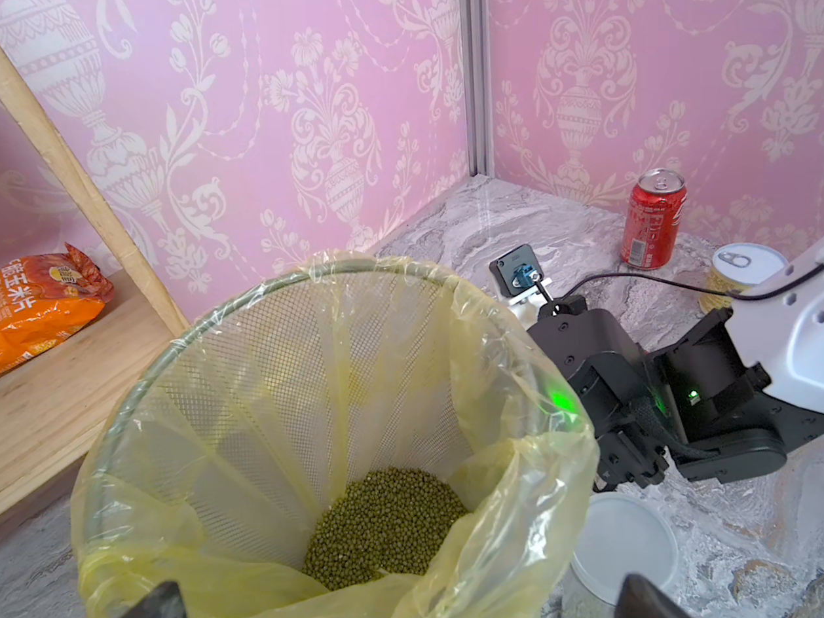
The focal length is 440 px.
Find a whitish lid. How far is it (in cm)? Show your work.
Location: (627, 542)
Edge pixels: (612, 604), (643, 501)
Span in the image = sqrt((643 - 612)**2 + (604 - 501)**2) = 108 px
Physical span ~ 5.7 cm
Depth = focal length * physical span / span in the image = 440 * 5.7 / 108 = 23.2 cm
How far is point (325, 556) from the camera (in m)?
0.43
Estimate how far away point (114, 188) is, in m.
0.51
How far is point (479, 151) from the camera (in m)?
0.91
